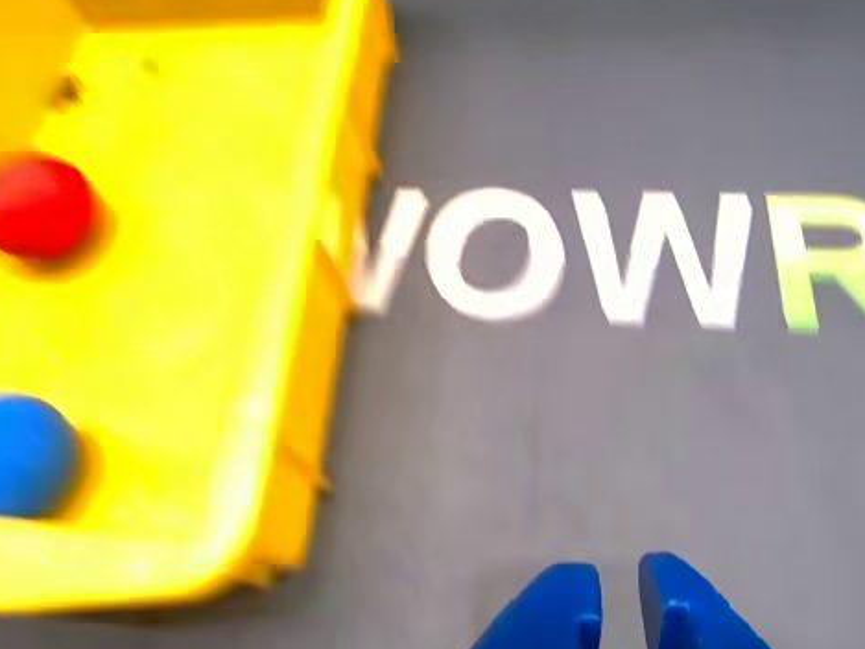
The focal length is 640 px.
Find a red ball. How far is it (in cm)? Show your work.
Location: (37, 207)
Edges: (38, 155), (38, 259)
Size in the image = 259 − 155 = 104 px
Physical size ≈ 3.6 cm
Distance = focal length × physical size / size in the image = 640 × 3.6 / 104 = 22.2 cm
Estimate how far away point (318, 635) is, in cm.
17.6
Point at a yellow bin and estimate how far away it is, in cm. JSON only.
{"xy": [168, 26], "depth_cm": 28.2}
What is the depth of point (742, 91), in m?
0.247
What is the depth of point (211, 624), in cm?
18.0
